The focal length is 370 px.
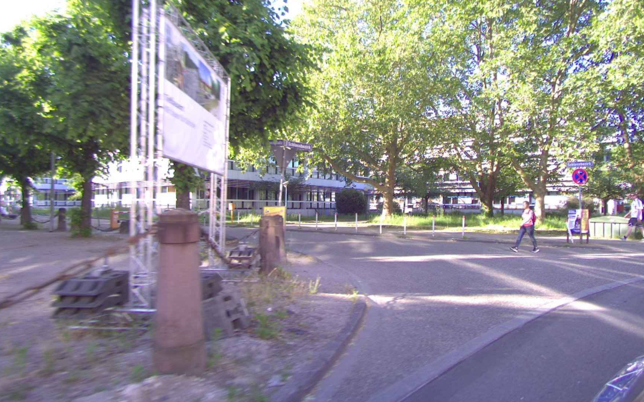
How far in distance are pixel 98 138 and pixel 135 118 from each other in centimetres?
438

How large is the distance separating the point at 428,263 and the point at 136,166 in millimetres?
7066

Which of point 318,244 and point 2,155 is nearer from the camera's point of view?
point 318,244

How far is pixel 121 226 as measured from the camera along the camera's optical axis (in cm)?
1668

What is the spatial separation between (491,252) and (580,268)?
8.93 feet

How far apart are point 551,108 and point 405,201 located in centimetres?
4735

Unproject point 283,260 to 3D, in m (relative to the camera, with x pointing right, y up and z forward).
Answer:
(-0.90, -1.37, 8.75)

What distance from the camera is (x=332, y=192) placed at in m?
49.2

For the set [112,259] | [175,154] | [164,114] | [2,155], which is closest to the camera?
[164,114]

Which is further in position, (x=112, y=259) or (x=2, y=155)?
(x=2, y=155)

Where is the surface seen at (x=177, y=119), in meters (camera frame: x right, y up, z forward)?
(-1.75, 0.95, 4.45)

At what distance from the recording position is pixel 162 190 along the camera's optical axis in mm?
3913

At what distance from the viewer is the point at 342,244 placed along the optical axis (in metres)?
13.1

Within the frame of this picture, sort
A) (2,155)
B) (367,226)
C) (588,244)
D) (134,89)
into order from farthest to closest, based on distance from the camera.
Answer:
1. (367,226)
2. (2,155)
3. (588,244)
4. (134,89)

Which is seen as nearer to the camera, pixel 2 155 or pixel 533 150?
pixel 2 155

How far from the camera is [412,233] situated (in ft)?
55.3

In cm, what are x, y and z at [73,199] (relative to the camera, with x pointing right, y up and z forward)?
(-3855, 27, 5721)

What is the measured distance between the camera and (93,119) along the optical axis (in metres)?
7.59

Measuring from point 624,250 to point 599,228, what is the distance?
208 inches

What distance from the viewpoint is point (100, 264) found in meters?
8.02

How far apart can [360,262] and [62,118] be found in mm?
7182

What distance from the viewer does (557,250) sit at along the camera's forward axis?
11311mm

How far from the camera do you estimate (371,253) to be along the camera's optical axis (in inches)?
422
